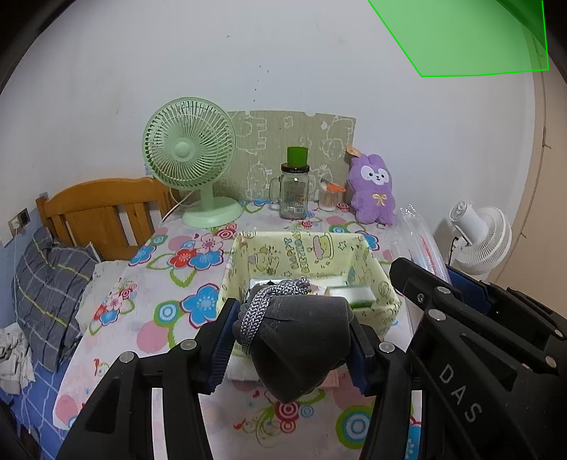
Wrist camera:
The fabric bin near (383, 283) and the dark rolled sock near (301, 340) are 19.7 cm apart.
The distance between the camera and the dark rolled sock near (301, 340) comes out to 8.2 cm.
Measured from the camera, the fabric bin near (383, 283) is 24.4 cm away.
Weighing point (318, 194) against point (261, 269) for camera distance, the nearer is point (261, 269).
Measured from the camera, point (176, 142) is 36.3 cm away.
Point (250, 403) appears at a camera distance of 20.1 cm.
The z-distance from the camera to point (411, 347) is 6.3 cm.
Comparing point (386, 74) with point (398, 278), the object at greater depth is point (386, 74).
